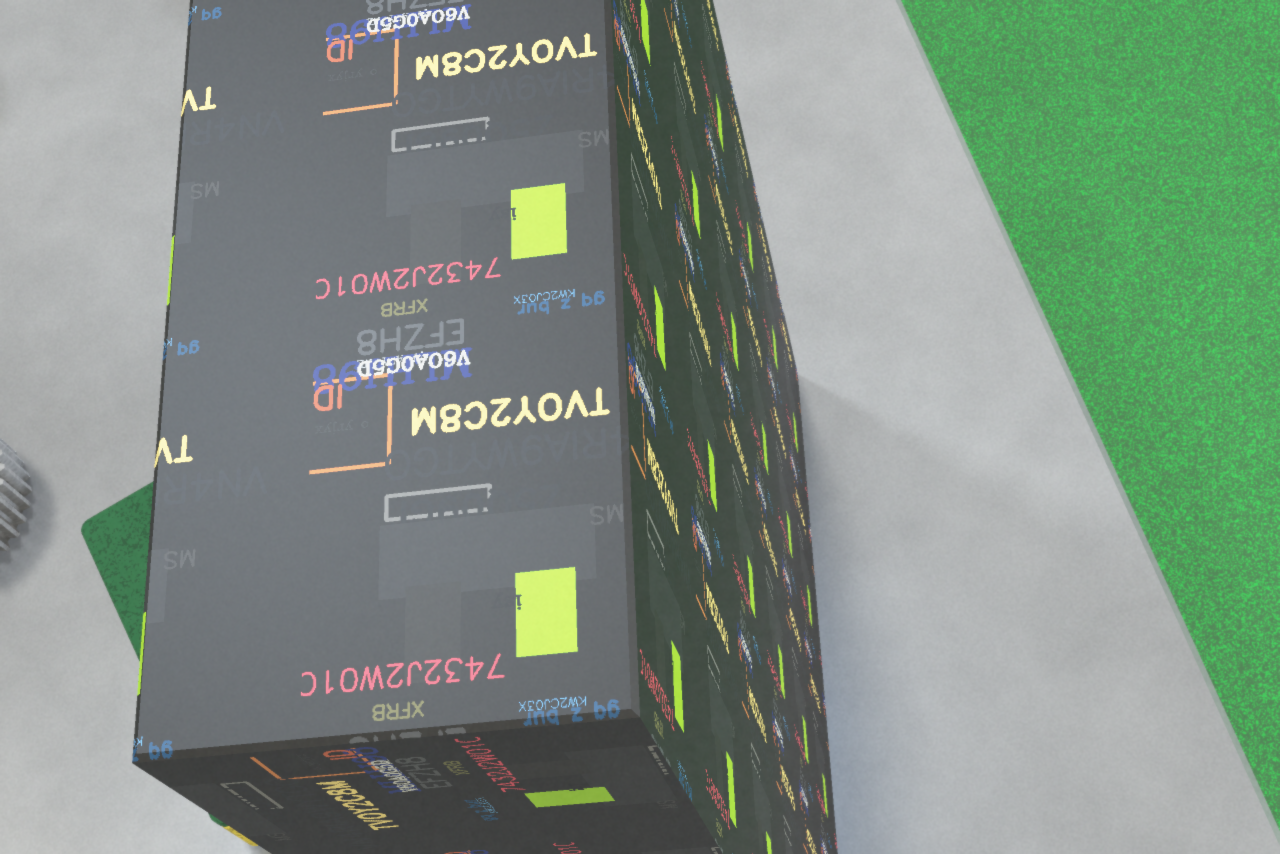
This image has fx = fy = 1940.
The z-distance from the camera to the surface at (636, 131) is 260 millimetres.
Measured from the camera, the surface at (476, 301) is 233 millimetres away.
Relative to the camera, the surface at (5, 484) sits at a depth of 586 millimetres.
From where the picture was taken, the surface at (416, 853) is about 260 millimetres away.
The surface at (476, 301) and the surface at (533, 195) are 16 millimetres apart.
Straight-line distance, the surface at (5, 484) to the surface at (416, 853): 366 millimetres.
Of the surface at (783, 256) and the surface at (789, 621), the one sitting further away is the surface at (783, 256).
